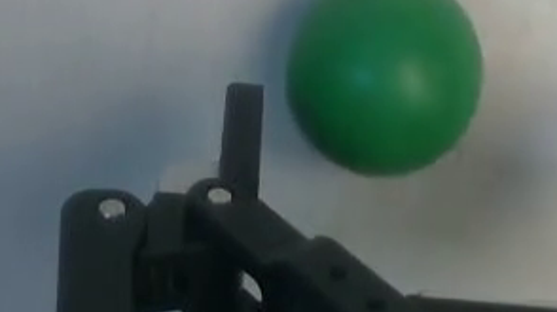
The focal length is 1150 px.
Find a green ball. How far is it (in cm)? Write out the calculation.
Location: (383, 78)
Endpoints: (287, 72), (482, 72)
Size in pixels = 482 − 287 = 195 px
True size ≈ 4.1 cm
Distance = focal length × true size ÷ size in pixels = 1150 × 4.1 ÷ 195 = 24.2 cm
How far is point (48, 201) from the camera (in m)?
0.290
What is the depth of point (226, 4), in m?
0.261
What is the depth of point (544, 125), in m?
0.282
